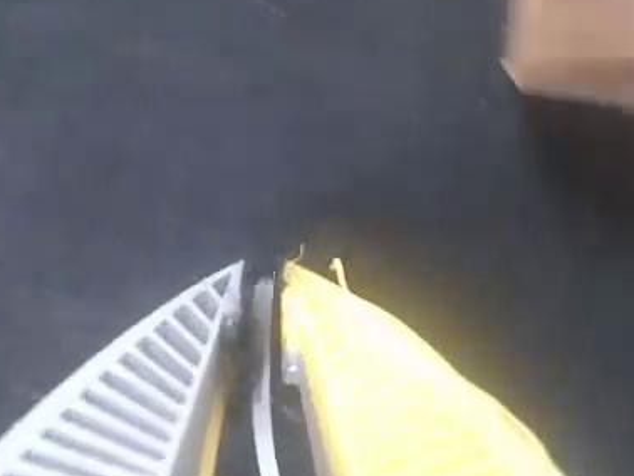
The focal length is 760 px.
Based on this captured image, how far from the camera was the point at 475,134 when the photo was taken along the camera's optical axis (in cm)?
15.9

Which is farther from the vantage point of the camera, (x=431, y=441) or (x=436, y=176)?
(x=436, y=176)

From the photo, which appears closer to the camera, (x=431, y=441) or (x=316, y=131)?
(x=431, y=441)

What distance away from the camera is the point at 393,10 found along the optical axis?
0.152m

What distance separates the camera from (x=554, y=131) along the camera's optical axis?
161mm

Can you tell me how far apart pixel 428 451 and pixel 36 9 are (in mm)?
109

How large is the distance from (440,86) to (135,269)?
73mm

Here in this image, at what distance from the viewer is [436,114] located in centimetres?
15.7

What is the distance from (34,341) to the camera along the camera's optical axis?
0.155 metres

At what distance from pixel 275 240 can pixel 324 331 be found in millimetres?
43

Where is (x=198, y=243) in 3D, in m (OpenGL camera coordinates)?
(-0.024, -0.001, -0.155)

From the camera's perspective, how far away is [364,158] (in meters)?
0.156

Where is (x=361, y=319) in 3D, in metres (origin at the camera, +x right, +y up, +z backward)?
(0.007, -0.013, -0.120)

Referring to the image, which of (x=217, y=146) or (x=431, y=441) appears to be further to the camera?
(x=217, y=146)

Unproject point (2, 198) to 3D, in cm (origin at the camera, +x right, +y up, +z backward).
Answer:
(-6.1, 0.8, -14.9)

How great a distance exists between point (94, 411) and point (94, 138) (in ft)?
0.223

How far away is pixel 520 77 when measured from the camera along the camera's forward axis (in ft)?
0.507

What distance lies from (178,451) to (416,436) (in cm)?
2.9

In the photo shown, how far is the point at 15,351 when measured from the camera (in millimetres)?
155

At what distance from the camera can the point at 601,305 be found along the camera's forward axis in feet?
0.552

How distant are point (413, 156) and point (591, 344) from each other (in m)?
0.058
